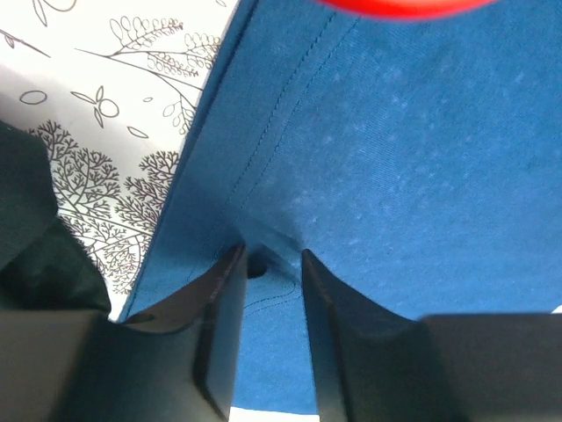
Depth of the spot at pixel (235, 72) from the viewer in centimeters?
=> roughly 10.3 centimeters
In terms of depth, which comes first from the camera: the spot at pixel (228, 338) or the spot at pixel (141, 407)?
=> the spot at pixel (141, 407)
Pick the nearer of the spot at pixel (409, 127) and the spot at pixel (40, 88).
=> the spot at pixel (40, 88)
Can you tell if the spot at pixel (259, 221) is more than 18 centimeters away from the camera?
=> no
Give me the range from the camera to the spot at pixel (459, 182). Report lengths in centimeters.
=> roughly 14.5 centimeters
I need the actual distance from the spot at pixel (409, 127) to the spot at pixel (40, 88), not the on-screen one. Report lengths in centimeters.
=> roughly 11.9 centimeters
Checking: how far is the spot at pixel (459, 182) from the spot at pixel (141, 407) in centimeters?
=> roughly 14.4 centimeters
